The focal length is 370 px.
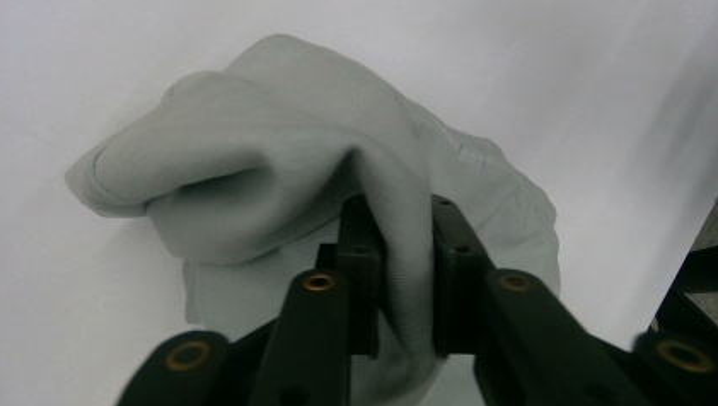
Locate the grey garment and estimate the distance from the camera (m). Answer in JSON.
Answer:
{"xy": [278, 159], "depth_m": 0.085}

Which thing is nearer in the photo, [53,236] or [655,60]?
[53,236]

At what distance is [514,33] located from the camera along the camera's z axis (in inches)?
10.21

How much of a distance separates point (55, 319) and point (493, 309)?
237 millimetres

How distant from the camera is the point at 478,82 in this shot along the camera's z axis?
25.0 centimetres

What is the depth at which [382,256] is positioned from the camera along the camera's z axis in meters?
0.084

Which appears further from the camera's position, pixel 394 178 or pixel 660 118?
pixel 660 118

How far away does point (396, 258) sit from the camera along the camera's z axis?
8.3 centimetres

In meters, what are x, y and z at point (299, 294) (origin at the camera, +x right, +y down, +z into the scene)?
(-0.011, 0.017, 0.067)

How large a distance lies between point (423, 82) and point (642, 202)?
0.170 metres

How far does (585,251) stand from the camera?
240 millimetres

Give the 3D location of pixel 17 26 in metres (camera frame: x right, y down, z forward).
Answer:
(-0.207, -0.107, 0.221)

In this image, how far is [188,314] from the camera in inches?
8.07

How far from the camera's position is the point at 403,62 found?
246mm

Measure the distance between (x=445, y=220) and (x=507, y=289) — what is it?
28 mm

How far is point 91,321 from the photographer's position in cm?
20.1

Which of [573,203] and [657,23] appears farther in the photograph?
[657,23]
